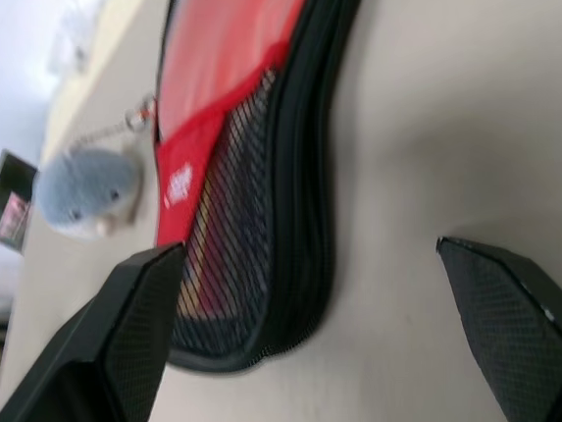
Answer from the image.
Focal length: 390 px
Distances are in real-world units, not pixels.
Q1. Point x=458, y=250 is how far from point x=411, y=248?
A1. Straight line: 0.020 metres.

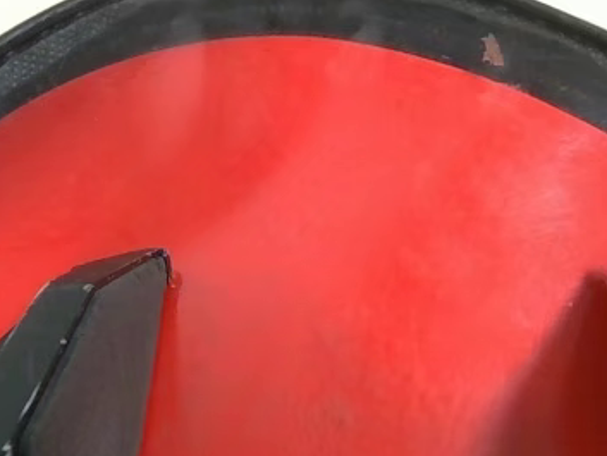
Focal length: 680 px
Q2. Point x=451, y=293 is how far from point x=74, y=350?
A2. Straight line: 0.058 metres.

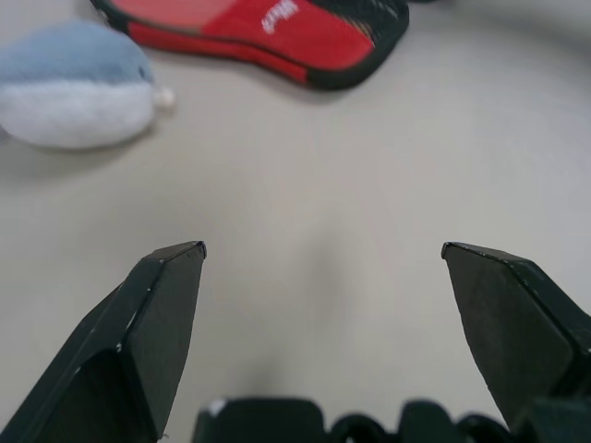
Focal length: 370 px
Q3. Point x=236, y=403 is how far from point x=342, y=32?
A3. Straight line: 0.254 metres.

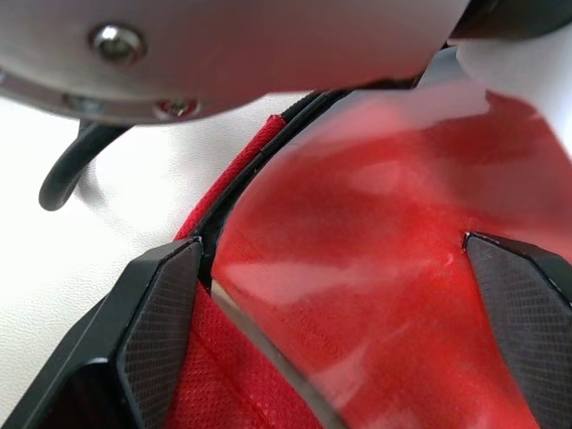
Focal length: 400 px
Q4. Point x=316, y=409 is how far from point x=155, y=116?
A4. Straight line: 0.070 metres.

